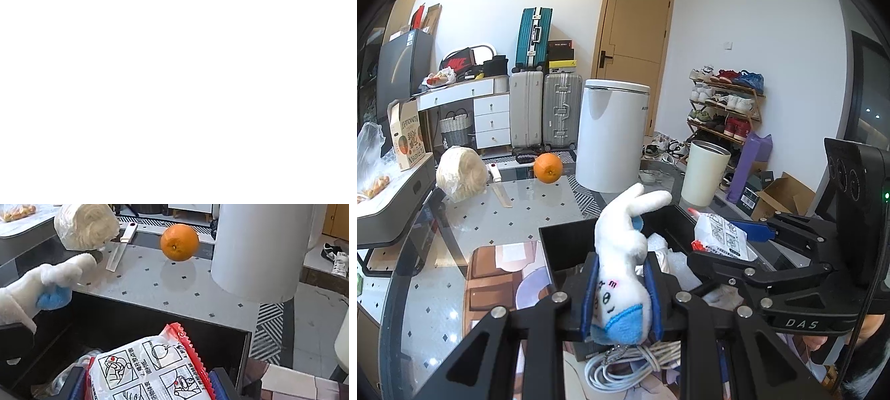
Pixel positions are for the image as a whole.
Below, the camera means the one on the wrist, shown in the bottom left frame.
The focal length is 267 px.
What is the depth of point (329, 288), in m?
0.39
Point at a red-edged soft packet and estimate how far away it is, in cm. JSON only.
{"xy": [153, 398], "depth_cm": 10.0}
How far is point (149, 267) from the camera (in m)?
0.43
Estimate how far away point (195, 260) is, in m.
0.46
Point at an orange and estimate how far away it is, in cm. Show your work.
Position in the image: (179, 243)
Edge pixels: (160, 242), (199, 242)
Apparent span = 199 − 160 = 39 px
Actual span ≈ 6.6 cm
Depth = focal length × actual span ÷ apparent span = 267 × 6.6 ÷ 39 = 45.2 cm
